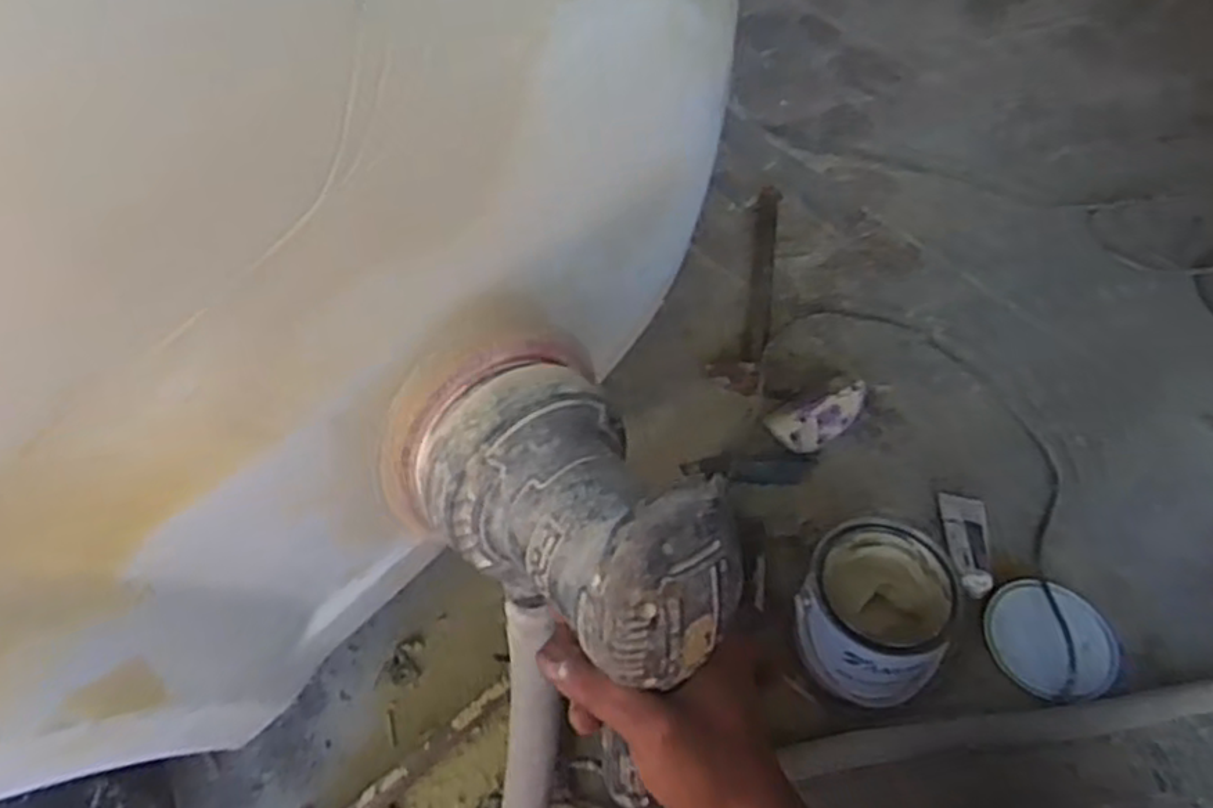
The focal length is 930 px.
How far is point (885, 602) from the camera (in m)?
0.88
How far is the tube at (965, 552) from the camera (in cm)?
107.1
